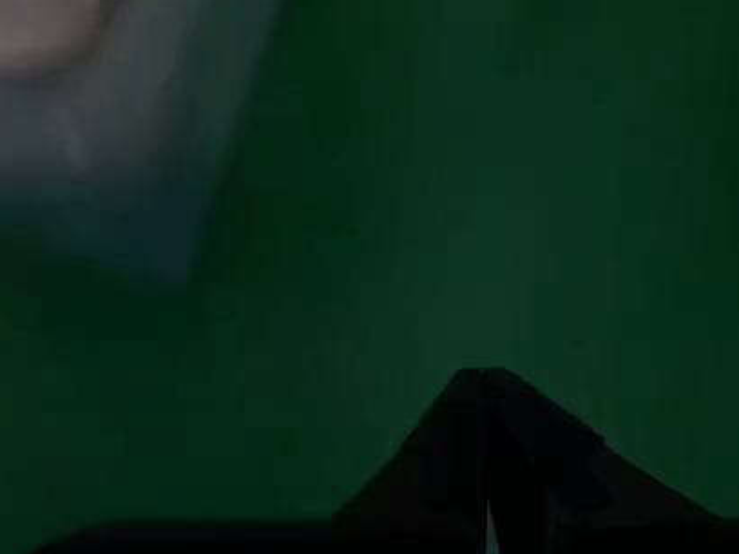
> Please give distance of the surface at (654, 136) from the surface at (484, 230). Give it in metres. Use a full sentence.
A straight line from the surface at (654, 136) to the surface at (484, 230) would be 0.122 m long.
> Camera-to-surface at (303, 399) range? Give it in metres. Use a full sentence.
The surface at (303, 399) is at a depth of 0.267 m.
> how far is the surface at (676, 297) from the surface at (643, 319) in real life
Give it in metres. Use a full sentence.
From the surface at (643, 319) to the surface at (676, 297) it is 0.024 m.
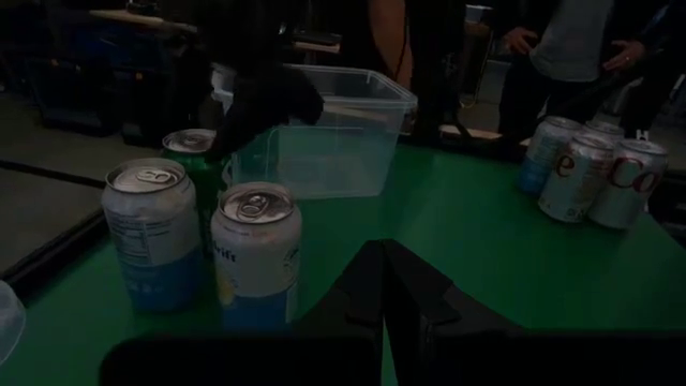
> Please give distance of the surface at (268, 266) from the surface at (215, 180). Give it in metres. Use a full sentence.
A straight line from the surface at (268, 266) to the surface at (215, 180) would be 0.122 m long.
> Camera-to-surface at (221, 160) range? Give it in metres. Use a full sentence.
The surface at (221, 160) is at a depth of 0.312 m.
> how far is the surface at (24, 255) from the surface at (528, 39) in real life
Give it in metres. Use a full sentence.
From the surface at (528, 39) to the surface at (24, 255) it is 2.223 m.
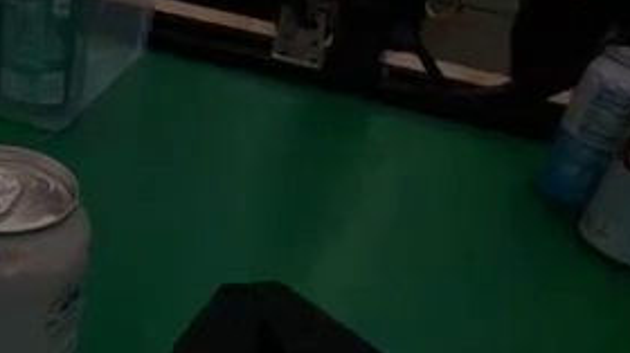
> Please give distance of the surface at (365, 198) from the surface at (388, 118). Give it in metres. Use a full sentence.
A straight line from the surface at (365, 198) to the surface at (388, 118) would be 0.168 m long.
> Camera-to-surface at (365, 198) range? Give it in metres. Use a full sentence.
The surface at (365, 198) is at a depth of 0.556 m.
> how far is the surface at (230, 246) from the surface at (606, 273) in real life
Give it in metres. Use a full sentence.
From the surface at (606, 273) to the surface at (230, 246) it is 0.271 m.
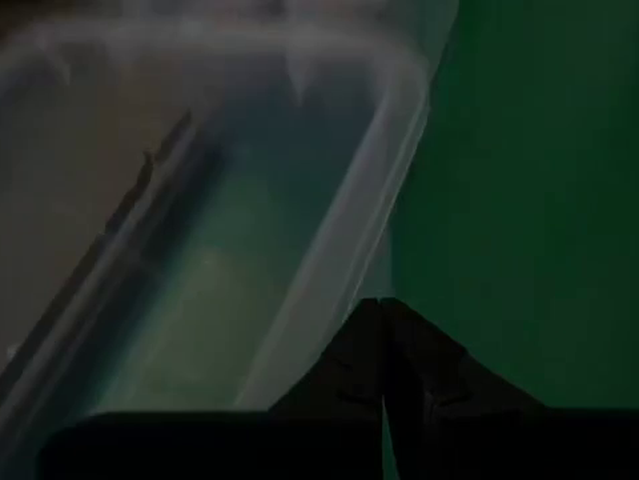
> Please give distance of the surface at (179, 239) from the surface at (306, 172). Give it in metres. Use a full sentence.
A straight line from the surface at (179, 239) to the surface at (306, 172) would be 0.103 m long.
> Camera-to-surface at (85, 412) range? Give it in metres. Use a full sentence.
The surface at (85, 412) is at a depth of 0.253 m.
> how far is the surface at (92, 315) from the surface at (199, 176) in real life
Give it in metres. Use a full sentence.
From the surface at (199, 176) to the surface at (92, 315) it is 0.124 m.
